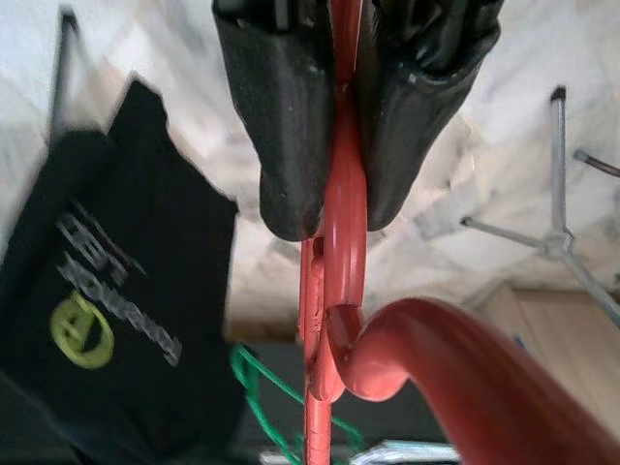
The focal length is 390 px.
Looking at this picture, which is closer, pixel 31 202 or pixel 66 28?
pixel 31 202

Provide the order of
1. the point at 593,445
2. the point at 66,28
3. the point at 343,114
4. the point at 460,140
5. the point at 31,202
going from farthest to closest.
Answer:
1. the point at 460,140
2. the point at 66,28
3. the point at 31,202
4. the point at 343,114
5. the point at 593,445

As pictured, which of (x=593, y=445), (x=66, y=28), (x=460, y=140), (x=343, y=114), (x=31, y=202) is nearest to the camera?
(x=593, y=445)

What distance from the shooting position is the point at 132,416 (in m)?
0.448

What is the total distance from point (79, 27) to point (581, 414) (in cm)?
98.3

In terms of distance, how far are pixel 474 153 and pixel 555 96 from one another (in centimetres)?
22.0

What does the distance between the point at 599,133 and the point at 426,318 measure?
1.241m

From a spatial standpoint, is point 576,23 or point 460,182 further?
point 460,182

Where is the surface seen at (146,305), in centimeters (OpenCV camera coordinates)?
(-22.4, 9.2, 52.6)

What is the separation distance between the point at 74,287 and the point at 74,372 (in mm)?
94

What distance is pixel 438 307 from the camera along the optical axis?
63 millimetres

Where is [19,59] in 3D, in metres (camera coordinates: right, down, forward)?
(-0.616, -0.381, 0.808)

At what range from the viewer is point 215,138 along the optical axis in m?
0.970

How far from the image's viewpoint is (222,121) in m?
0.936

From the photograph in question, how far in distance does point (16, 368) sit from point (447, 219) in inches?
44.92

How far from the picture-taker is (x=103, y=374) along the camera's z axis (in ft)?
1.435

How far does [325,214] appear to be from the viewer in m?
0.074

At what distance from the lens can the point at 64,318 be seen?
16.50 inches

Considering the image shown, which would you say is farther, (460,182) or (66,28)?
(460,182)

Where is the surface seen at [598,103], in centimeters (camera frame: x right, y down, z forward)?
(71.5, -33.7, 94.2)

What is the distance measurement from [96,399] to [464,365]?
18.80 inches

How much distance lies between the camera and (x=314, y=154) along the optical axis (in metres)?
0.065

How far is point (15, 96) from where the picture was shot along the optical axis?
87.1 cm
